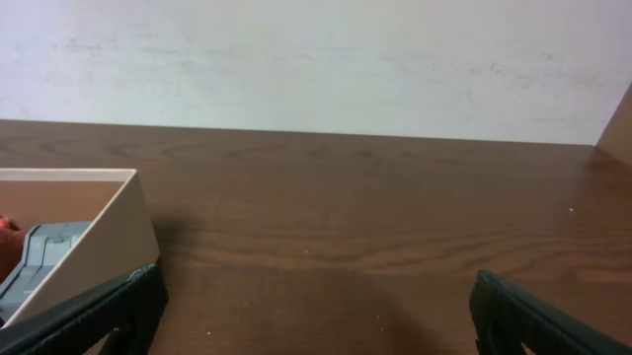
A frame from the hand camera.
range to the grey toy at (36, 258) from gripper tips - 24.0 cm
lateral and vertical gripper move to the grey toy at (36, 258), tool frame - left 19.9 cm, then down 7.7 cm
